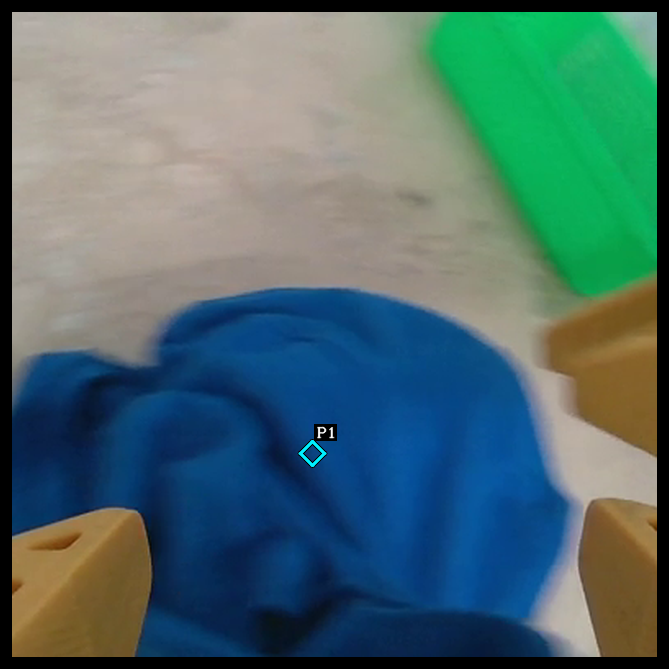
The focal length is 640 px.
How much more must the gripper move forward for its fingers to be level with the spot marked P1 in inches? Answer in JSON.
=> {"estimate_in": 3.4}
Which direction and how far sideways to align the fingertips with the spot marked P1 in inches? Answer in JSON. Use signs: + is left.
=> {"left_in": 0.6}
